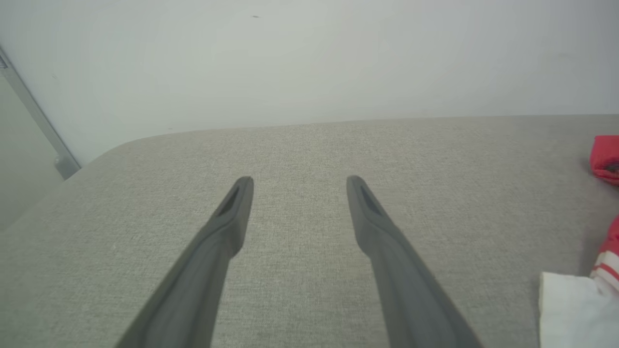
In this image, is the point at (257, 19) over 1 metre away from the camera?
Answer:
No
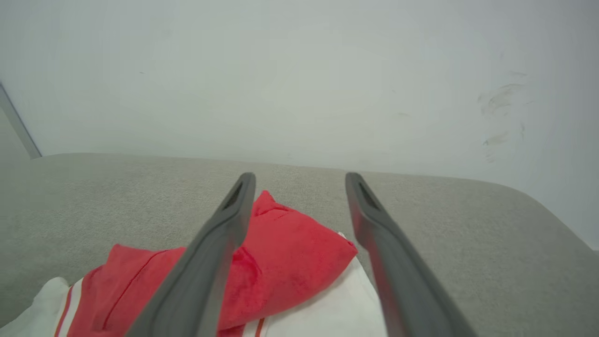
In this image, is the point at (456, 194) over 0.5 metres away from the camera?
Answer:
No
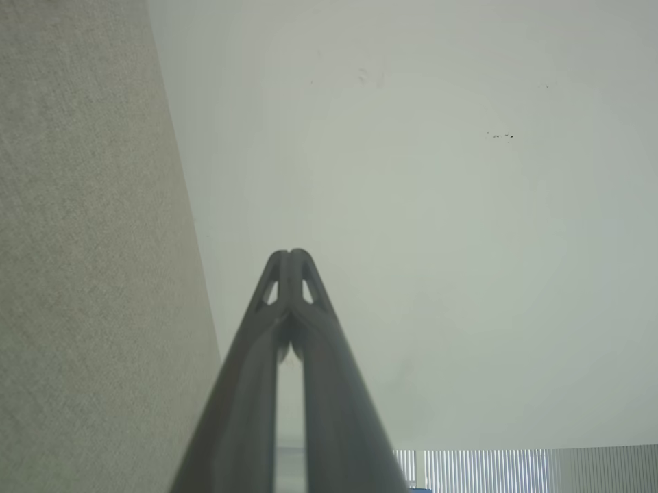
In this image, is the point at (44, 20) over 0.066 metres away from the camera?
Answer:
Yes
